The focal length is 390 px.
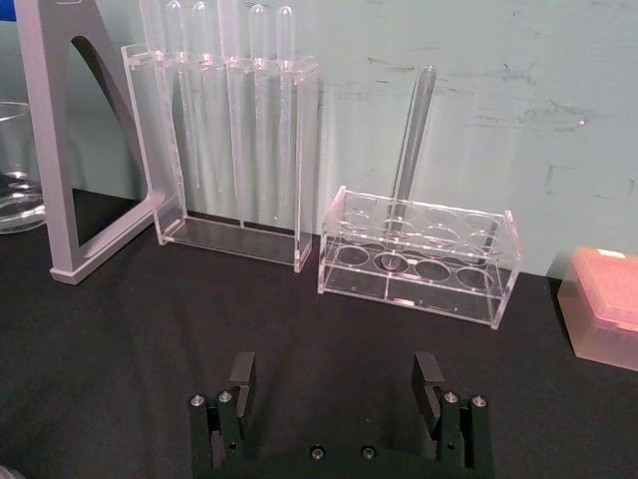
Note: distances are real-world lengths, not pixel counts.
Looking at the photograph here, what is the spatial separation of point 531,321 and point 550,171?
0.131 meters

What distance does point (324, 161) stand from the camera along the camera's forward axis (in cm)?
39.1

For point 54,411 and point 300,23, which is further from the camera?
point 300,23

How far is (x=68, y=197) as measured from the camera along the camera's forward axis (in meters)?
0.325

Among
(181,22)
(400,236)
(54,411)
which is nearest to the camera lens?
(54,411)

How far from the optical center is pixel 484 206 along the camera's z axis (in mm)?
369

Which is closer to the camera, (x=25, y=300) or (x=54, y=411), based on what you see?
(x=54, y=411)

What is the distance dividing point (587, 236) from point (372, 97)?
0.234 meters

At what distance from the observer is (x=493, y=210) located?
36.9 centimetres

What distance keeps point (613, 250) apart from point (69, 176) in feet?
1.583

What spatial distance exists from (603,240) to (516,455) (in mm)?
226

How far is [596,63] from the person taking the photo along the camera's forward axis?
0.947 ft

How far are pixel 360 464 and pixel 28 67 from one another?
34.8 centimetres

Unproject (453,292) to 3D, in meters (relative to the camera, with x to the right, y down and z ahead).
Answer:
(0.123, 0.048, 0.354)

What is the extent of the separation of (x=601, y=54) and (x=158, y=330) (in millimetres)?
392

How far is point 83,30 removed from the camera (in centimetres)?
31.1

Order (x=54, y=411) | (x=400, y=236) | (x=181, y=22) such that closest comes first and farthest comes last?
1. (x=54, y=411)
2. (x=181, y=22)
3. (x=400, y=236)

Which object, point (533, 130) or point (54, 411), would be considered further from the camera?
point (533, 130)

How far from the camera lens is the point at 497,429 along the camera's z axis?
0.817 feet

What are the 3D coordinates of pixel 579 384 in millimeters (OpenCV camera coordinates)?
(190, 105, 281)

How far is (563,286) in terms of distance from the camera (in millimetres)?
352

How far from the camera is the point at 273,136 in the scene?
38.8 centimetres

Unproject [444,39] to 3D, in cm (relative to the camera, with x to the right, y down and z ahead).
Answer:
(10.1, -15.8, 30.8)
